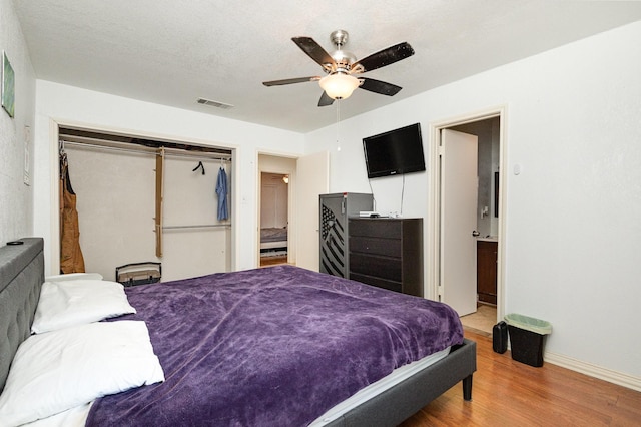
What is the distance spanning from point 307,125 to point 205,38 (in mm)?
2565

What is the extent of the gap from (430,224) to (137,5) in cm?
318

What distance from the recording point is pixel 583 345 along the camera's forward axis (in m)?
2.39

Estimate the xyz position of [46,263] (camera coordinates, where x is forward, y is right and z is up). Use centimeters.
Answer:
(321, -288, -52)

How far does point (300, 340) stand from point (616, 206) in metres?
2.50

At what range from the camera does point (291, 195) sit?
6.89 meters

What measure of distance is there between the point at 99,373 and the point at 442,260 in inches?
126

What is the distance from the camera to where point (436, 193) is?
3.44 metres

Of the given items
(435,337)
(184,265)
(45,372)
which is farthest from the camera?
(184,265)

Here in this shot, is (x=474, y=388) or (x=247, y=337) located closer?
(x=247, y=337)

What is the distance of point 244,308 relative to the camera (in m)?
1.89

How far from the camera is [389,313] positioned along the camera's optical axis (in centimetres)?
178

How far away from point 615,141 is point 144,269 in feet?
17.8

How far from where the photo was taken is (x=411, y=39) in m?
2.38

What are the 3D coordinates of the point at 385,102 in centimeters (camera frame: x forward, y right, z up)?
(384, 81, 139)

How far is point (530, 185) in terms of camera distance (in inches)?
105

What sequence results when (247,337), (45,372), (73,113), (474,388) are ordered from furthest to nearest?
(73,113) > (474,388) > (247,337) > (45,372)

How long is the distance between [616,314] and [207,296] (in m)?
2.97

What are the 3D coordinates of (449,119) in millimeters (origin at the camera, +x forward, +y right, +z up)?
(3260, 1373, 999)

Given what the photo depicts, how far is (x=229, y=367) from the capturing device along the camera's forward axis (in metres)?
1.19

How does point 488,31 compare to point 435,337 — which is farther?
point 488,31

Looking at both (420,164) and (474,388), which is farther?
(420,164)

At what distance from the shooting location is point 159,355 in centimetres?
129
